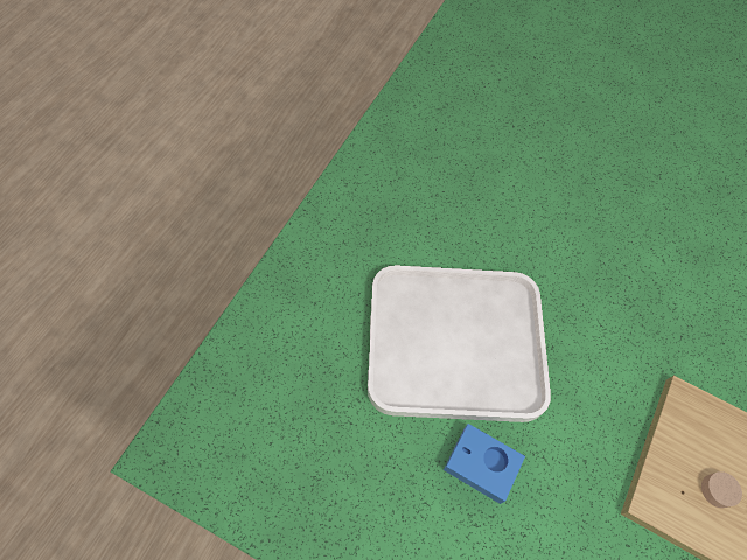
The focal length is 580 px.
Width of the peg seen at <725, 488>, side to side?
39 mm.

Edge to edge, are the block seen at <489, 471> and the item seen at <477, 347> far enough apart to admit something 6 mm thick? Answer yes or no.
Yes.

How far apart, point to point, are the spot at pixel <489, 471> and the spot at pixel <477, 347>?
169 mm.

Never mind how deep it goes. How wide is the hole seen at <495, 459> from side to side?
30 mm.

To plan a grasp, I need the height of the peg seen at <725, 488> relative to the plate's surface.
16 mm.

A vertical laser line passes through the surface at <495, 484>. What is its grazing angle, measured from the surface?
90°.

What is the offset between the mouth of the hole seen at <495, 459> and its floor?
17 mm.

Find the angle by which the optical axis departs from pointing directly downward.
27°.

